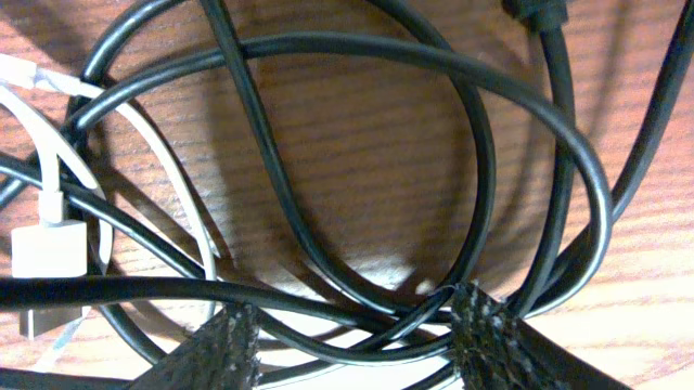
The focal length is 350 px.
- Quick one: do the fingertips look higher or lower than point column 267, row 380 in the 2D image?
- Higher
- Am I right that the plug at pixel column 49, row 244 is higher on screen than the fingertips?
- Yes
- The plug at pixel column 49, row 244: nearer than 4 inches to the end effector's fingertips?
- Yes
